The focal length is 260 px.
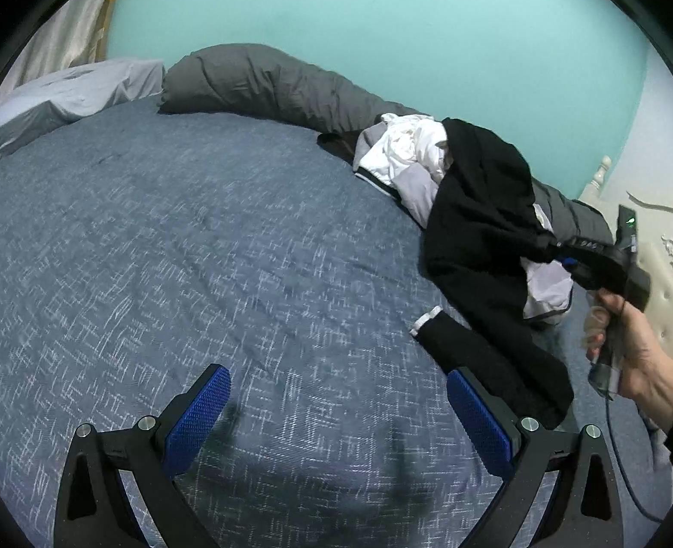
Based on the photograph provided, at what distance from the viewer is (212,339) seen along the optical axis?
0.163 m

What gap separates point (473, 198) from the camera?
36.4 cm

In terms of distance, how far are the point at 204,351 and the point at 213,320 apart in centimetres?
2.6

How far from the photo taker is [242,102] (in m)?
0.570

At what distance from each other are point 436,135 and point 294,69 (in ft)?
1.471

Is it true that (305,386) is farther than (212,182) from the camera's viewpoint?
No

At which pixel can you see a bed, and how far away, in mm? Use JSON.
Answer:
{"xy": [208, 252], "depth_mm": 219}

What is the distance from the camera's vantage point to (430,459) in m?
0.150

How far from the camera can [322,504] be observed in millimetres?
111

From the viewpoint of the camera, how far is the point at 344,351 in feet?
0.647

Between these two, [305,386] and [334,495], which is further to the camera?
[305,386]

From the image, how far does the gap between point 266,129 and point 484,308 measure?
0.593 meters

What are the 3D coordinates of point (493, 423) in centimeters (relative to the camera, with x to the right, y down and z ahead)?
(5.1, 4.7, 6.5)

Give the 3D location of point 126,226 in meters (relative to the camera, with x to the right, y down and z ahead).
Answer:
(-0.212, -0.051, 0.203)

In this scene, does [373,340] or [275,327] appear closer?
[275,327]

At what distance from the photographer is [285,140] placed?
538mm

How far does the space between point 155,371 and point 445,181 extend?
1.456 feet

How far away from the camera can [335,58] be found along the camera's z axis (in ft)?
2.560
